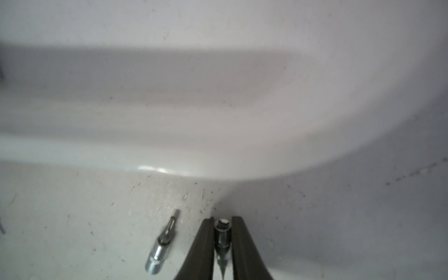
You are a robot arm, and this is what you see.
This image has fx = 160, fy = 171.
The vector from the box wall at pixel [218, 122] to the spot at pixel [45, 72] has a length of 5 inches.
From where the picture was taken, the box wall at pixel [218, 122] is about 4 inches away.
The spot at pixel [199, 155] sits 4 inches from the camera.
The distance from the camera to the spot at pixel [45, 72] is 4 inches.
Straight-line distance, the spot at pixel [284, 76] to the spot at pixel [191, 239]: 4 inches.
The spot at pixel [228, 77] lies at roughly 3 inches from the camera.
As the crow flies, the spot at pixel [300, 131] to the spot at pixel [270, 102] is 1 inch.
